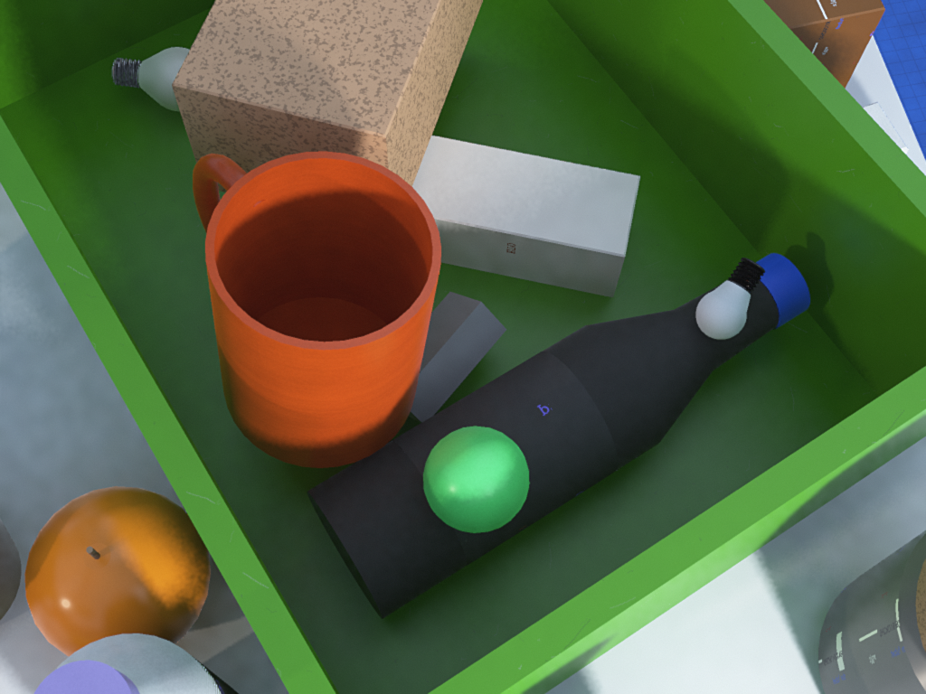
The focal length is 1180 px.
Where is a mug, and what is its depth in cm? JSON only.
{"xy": [317, 284], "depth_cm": 49.7}
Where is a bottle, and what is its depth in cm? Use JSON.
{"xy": [556, 427], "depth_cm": 47.0}
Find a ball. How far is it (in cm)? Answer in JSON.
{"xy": [476, 479], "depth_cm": 42.2}
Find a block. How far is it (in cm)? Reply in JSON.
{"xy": [452, 351], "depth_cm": 51.0}
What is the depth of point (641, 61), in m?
0.574
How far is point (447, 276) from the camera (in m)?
0.563
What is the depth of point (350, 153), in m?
0.471
